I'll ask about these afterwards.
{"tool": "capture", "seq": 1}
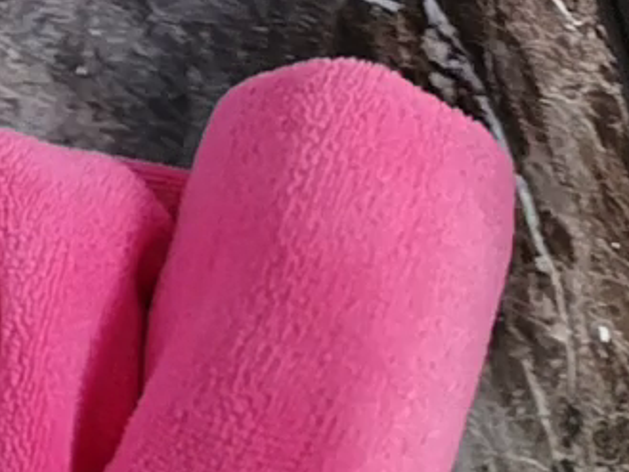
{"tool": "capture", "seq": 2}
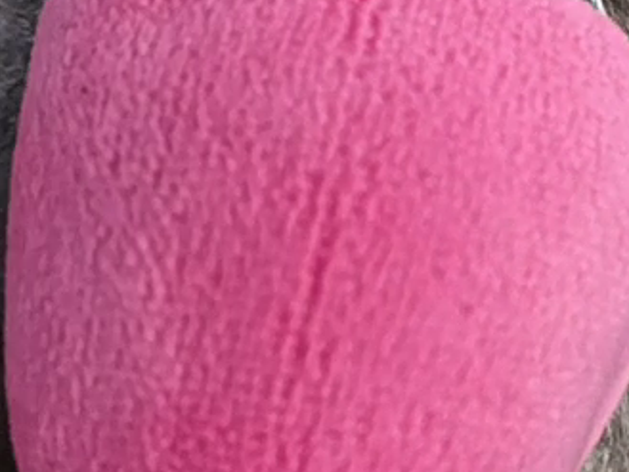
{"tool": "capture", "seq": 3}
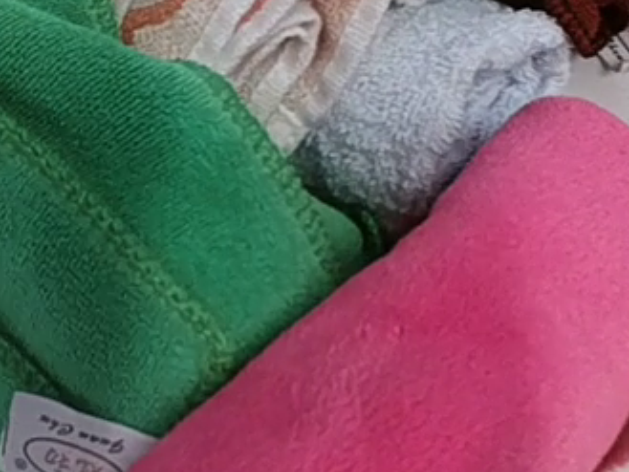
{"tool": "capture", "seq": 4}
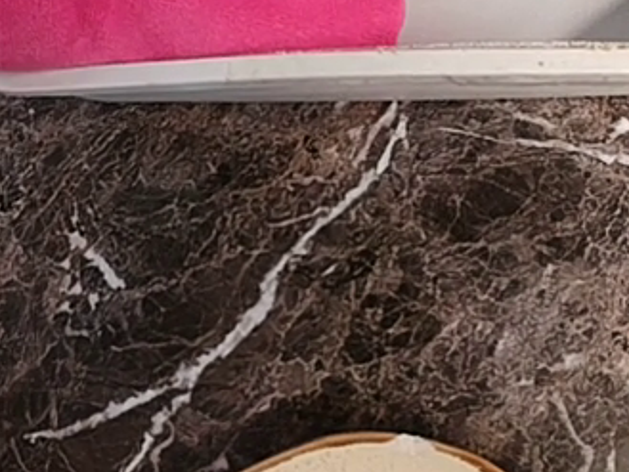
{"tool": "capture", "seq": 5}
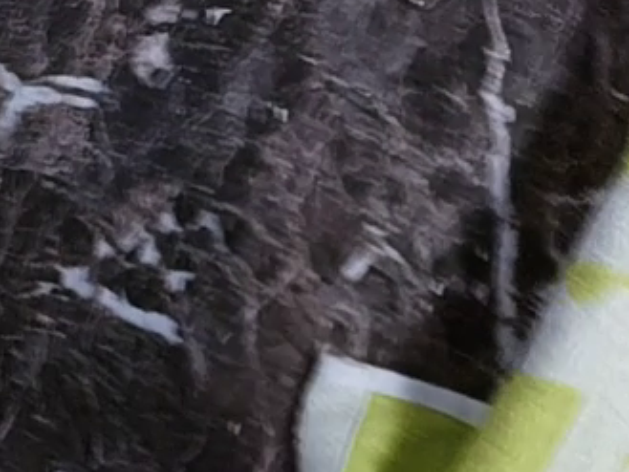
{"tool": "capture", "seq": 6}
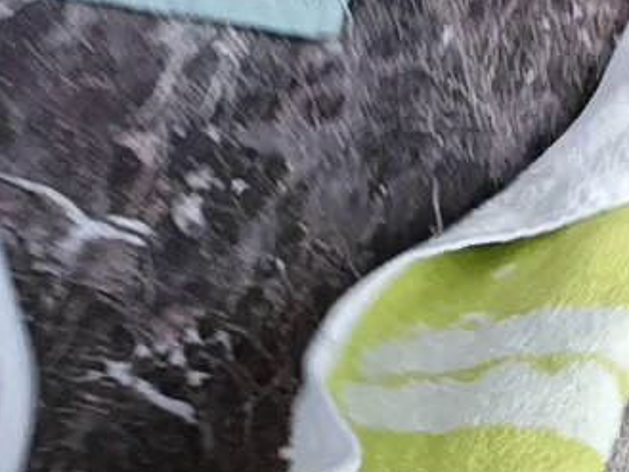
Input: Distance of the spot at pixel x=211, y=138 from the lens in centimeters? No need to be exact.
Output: 26 centimetres
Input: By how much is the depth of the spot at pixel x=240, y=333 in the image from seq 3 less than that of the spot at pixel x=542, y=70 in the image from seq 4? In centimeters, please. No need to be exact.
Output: 5 centimetres
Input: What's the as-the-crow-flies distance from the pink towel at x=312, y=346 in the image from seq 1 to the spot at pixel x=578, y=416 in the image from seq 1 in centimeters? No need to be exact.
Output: 13 centimetres
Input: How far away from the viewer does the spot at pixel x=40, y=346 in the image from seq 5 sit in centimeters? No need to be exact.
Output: 18 centimetres
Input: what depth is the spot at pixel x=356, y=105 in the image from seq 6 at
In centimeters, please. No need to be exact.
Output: 27 centimetres
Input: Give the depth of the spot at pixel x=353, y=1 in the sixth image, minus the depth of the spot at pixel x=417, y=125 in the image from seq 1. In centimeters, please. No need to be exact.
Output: 18 centimetres
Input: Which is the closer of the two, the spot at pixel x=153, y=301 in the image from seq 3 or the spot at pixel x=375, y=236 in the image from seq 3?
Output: the spot at pixel x=153, y=301 in the image from seq 3
